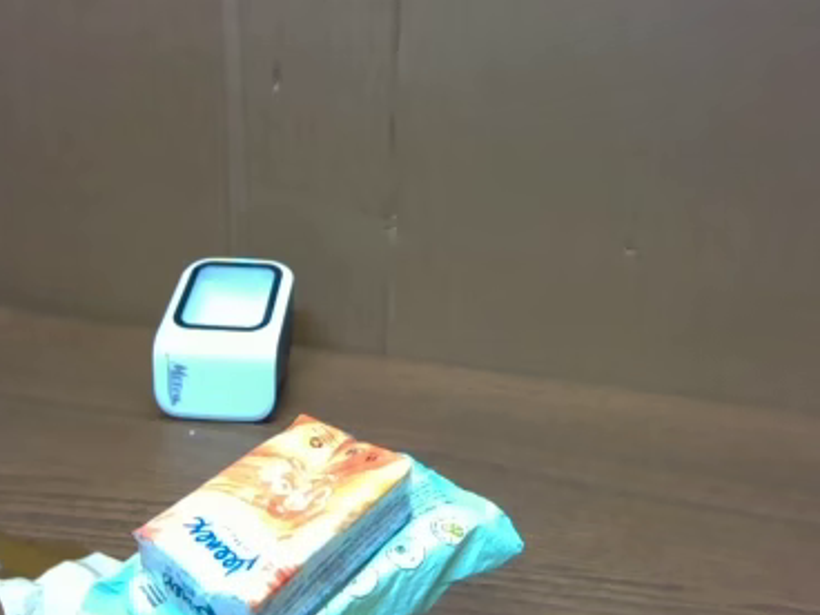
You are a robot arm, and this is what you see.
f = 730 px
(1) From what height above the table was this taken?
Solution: 256 millimeters
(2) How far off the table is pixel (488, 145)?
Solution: 188 millimeters
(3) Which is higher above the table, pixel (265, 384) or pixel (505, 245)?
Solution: pixel (505, 245)
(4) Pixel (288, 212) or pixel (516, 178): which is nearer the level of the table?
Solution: pixel (288, 212)
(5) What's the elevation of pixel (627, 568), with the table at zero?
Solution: 0 millimeters
